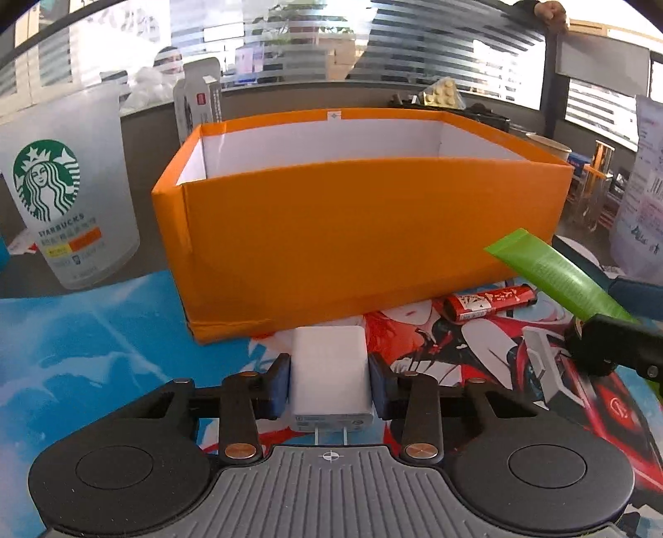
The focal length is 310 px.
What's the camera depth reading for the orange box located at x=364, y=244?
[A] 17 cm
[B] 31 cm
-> A
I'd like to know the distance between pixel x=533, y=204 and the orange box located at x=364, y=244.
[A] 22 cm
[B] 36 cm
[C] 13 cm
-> C
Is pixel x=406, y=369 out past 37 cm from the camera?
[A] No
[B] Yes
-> A
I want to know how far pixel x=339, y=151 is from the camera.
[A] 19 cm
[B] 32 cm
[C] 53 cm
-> B
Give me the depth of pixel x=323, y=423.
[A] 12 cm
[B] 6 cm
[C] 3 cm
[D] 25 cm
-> A
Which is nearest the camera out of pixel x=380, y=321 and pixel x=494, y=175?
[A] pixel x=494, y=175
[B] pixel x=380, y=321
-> A
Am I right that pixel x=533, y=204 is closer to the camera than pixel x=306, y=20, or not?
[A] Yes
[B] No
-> A
